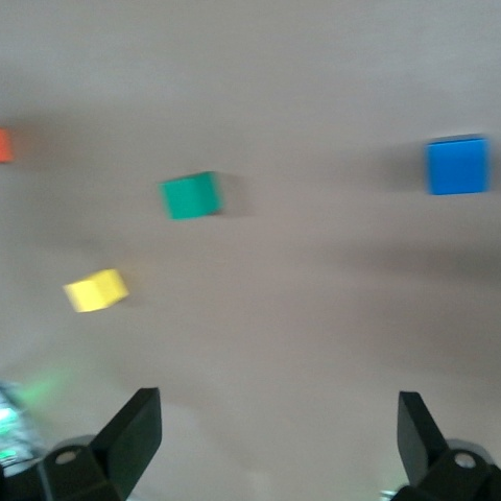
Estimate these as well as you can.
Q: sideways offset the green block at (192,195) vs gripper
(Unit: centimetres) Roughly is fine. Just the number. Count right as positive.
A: -13
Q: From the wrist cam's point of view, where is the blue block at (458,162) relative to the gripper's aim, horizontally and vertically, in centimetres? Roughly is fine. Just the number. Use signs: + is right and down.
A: +15, -12
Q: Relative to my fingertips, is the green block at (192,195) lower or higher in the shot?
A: higher
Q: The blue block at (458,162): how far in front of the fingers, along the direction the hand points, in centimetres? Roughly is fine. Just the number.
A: 22
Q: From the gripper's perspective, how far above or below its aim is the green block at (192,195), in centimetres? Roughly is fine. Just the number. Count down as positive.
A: -9
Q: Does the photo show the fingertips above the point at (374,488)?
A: yes
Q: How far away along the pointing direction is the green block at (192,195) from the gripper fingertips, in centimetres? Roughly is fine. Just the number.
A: 34
